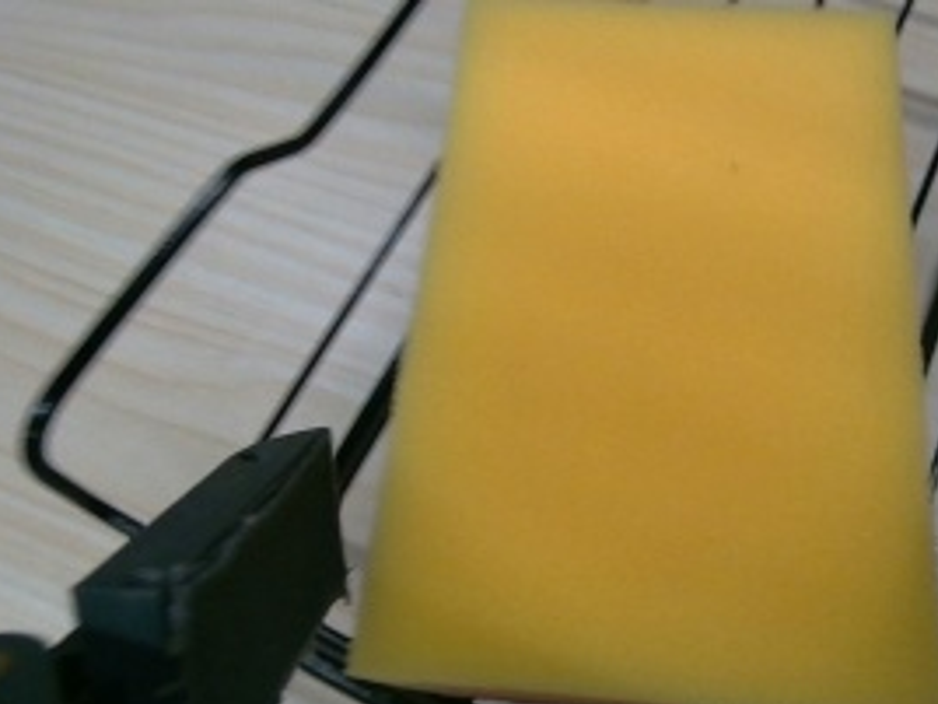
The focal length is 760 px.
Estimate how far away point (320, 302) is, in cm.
18.3
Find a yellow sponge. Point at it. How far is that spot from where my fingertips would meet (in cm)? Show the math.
Where the fingertips would meet: pixel (643, 464), depth ≈ 11.2 cm
Yellow sponge: pixel (652, 548), depth ≈ 8.8 cm
Forward = object depth - fingertip depth = 8.8 - 11.2 = -2.4 cm
Right of the fingertips ≈ -0.1 cm
Down from the fingertips ≈ 0.8 cm
Total distance = sqrt(forward^2 + right^2 + down^2) = sqrt((-2.4)^2 + (-0.1)^2 + 0.8^2) = 2.5 cm
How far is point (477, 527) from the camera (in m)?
0.098
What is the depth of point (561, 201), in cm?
11.4
